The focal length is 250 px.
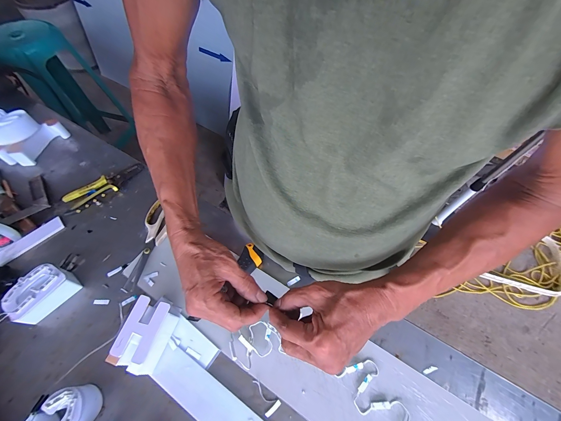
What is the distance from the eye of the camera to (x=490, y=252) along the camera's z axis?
26.0 centimetres

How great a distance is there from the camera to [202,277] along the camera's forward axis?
27.2cm

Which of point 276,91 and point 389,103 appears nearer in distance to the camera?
point 389,103

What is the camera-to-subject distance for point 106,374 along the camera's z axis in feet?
1.228

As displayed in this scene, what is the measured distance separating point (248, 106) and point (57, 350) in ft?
1.544

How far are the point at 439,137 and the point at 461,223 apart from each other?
0.156 m

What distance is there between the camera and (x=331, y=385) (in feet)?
1.204

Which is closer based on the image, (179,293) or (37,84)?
(179,293)

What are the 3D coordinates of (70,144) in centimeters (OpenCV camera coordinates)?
(-53.2, -16.8, 63.7)

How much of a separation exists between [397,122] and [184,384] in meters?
0.431

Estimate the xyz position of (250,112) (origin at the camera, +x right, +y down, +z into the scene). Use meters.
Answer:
(-0.034, -0.109, 0.282)

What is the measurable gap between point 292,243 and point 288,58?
0.195 meters

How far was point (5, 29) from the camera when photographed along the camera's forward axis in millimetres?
1026

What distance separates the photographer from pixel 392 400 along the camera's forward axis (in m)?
0.357

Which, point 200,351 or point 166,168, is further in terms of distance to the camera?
point 200,351

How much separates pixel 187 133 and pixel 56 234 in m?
0.375

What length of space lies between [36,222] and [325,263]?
0.578 metres

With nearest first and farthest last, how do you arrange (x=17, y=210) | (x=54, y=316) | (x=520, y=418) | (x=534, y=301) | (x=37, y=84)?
(x=520, y=418)
(x=54, y=316)
(x=17, y=210)
(x=37, y=84)
(x=534, y=301)

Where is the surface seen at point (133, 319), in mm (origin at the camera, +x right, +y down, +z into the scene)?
(-217, 161, 372)

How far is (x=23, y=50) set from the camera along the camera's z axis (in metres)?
0.982

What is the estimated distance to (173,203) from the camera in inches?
12.19

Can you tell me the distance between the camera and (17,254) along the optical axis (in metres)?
0.467

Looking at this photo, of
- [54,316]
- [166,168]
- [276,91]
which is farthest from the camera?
[54,316]
